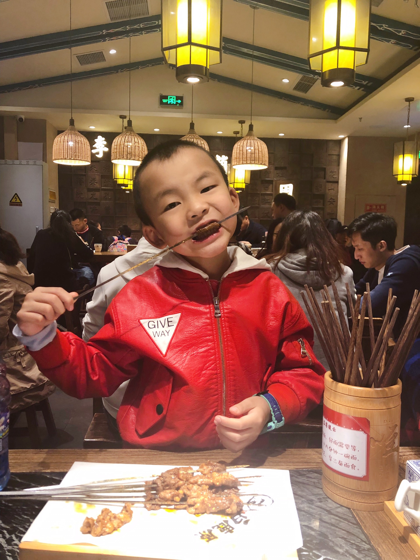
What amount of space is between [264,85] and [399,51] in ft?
8.87

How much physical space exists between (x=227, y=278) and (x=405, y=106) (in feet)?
22.5

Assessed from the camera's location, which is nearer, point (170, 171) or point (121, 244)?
point (170, 171)

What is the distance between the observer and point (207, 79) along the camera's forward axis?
2.63 m

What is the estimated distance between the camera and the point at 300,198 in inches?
349

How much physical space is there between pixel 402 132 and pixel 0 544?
934 cm

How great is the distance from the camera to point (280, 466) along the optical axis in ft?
2.64

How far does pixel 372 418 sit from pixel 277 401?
0.91 ft

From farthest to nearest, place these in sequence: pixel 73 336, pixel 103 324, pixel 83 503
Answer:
pixel 103 324
pixel 73 336
pixel 83 503

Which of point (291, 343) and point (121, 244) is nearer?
point (291, 343)

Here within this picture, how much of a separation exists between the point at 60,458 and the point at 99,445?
0.24 metres

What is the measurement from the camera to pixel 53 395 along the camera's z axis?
134 inches

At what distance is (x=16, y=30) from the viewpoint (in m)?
5.86

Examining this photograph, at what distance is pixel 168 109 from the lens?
25.0ft

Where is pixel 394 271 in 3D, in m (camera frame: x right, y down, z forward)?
(1.23, -0.06, 2.78)

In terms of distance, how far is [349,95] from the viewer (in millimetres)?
6949

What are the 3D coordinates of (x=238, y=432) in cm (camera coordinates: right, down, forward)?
(5, 30, 81)

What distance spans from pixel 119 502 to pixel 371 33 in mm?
5881

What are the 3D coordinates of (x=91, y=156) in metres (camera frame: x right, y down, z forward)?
(-2.50, -2.62, 8.84)

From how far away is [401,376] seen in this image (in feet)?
5.17

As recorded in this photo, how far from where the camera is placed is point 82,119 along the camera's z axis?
26.0 ft

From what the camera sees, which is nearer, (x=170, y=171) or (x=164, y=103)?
(x=170, y=171)

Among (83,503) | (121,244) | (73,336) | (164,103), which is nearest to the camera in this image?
(83,503)
